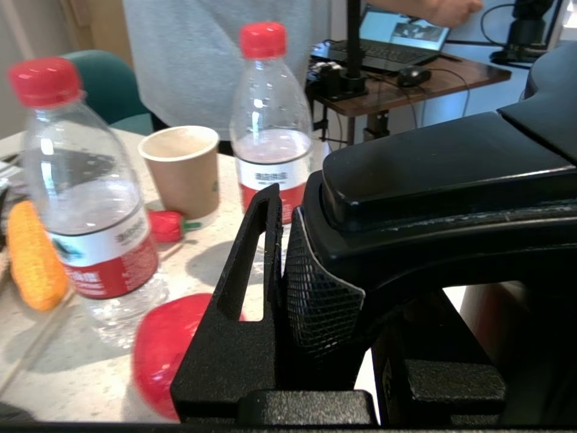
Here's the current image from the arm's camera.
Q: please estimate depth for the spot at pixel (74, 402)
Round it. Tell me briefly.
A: It's about 11 inches away.
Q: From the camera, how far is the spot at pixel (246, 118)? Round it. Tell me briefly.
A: The depth is 11 inches.
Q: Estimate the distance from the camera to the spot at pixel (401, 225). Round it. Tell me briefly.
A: About 3 inches.
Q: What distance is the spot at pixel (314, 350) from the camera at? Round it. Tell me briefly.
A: It's about 3 inches away.
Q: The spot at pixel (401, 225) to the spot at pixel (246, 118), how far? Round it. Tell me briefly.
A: roughly 9 inches
